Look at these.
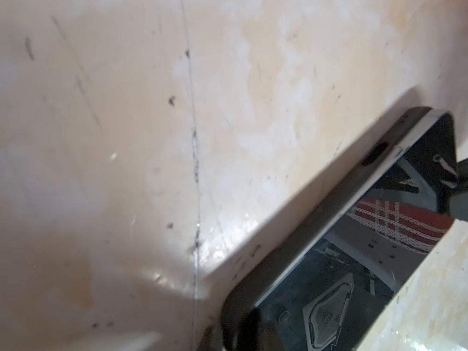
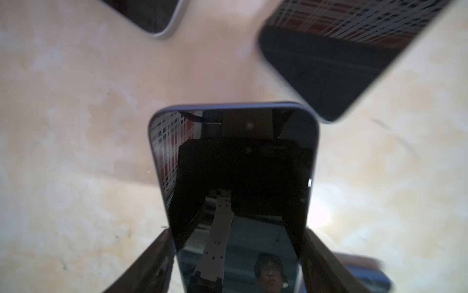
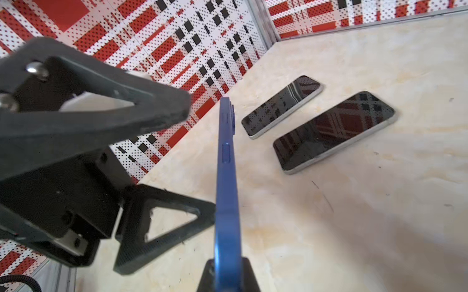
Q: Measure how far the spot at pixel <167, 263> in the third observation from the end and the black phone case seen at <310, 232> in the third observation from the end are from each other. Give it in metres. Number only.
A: 0.055
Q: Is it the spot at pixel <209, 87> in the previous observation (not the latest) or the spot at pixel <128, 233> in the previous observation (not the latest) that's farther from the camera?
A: spot at pixel <128, 233> in the previous observation (not the latest)
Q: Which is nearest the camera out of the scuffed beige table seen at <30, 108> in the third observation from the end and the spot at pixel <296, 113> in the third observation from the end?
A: scuffed beige table seen at <30, 108> in the third observation from the end
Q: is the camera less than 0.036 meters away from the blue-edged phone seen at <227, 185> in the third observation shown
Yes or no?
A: No.
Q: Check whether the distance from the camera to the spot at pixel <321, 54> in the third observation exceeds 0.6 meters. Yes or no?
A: No.
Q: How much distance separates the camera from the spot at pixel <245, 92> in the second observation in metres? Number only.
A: 0.104
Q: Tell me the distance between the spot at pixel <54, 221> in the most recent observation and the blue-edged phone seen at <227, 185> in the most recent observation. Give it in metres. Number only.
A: 0.095
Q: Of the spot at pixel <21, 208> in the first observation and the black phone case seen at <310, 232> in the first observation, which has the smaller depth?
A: spot at pixel <21, 208> in the first observation
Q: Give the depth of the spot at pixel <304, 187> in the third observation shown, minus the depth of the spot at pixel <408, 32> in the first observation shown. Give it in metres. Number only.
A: 0.128
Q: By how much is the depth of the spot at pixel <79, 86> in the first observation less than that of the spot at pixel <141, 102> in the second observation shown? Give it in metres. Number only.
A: 0.038
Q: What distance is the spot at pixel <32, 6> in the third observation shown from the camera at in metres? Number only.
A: 0.390
